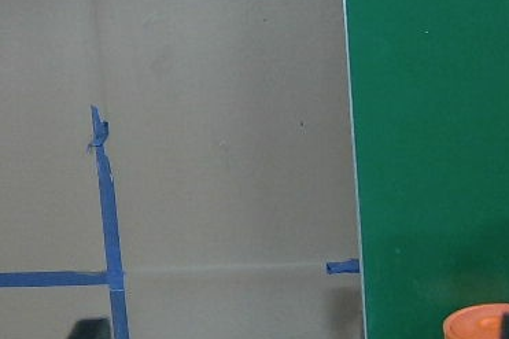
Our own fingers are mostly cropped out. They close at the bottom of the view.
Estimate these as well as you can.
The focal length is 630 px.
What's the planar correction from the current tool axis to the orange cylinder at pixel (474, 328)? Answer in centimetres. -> Right by 9.1cm and down by 6.2cm.
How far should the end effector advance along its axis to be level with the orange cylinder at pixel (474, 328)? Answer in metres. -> Approximately 0.136m.
